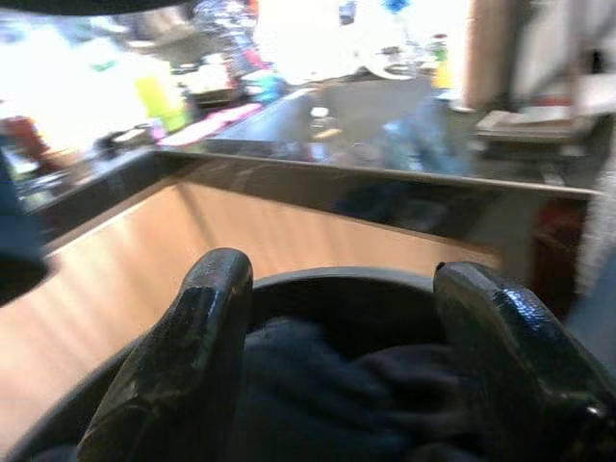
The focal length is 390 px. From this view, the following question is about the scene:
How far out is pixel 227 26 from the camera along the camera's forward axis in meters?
1.27

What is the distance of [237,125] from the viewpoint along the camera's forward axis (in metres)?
1.05

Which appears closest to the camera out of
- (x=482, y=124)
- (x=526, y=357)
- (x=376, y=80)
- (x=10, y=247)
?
(x=526, y=357)

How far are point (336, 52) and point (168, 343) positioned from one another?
1.15 m

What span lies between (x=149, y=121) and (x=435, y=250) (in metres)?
1.01

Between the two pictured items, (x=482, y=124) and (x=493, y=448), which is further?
(x=482, y=124)

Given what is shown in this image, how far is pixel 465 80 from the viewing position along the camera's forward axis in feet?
1.33

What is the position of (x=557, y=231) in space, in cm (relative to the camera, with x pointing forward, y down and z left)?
(38.8, 0.1, -24.5)

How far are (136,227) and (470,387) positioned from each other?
1.17m

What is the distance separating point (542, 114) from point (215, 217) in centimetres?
83.7

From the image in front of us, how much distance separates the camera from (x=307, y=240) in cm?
82.7

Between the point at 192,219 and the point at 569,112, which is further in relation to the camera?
the point at 192,219

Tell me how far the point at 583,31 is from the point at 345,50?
77.8 cm

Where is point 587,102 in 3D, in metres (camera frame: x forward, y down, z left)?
(0.431, -0.141, -0.305)

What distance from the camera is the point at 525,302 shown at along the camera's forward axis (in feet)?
0.24

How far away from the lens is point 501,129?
1.508 feet

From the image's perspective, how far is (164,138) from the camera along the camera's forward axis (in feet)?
3.95

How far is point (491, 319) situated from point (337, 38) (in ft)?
3.69

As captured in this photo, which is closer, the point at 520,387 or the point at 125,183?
the point at 520,387

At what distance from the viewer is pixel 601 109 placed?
0.41m

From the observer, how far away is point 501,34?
35.6 centimetres

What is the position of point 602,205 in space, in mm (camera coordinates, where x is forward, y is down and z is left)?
(331, -21, -247)

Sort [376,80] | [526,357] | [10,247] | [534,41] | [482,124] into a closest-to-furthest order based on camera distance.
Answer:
[526,357], [10,247], [534,41], [482,124], [376,80]
